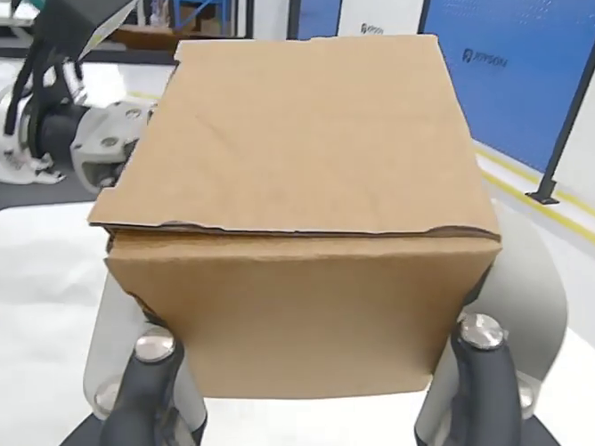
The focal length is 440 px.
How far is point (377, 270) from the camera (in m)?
0.09
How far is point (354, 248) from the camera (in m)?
0.08
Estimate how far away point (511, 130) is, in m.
2.53
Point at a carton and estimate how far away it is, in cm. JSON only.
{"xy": [304, 206], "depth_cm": 8.8}
